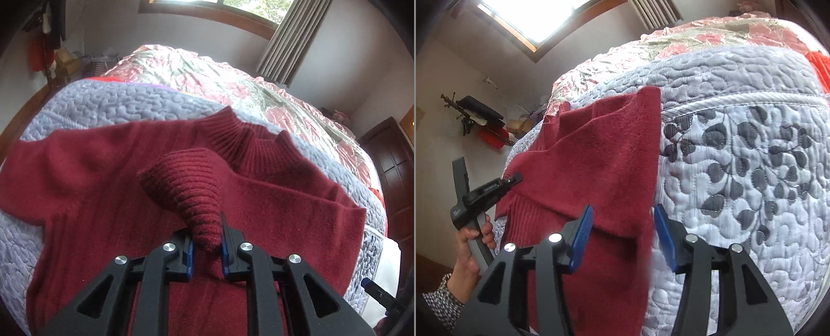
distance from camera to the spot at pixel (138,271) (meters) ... 0.062
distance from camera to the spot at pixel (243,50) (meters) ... 1.102
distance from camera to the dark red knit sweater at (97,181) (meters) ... 0.155
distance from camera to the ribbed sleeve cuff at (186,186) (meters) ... 0.099
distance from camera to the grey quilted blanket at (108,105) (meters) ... 0.236
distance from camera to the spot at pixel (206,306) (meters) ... 0.126
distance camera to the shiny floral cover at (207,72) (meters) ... 0.790
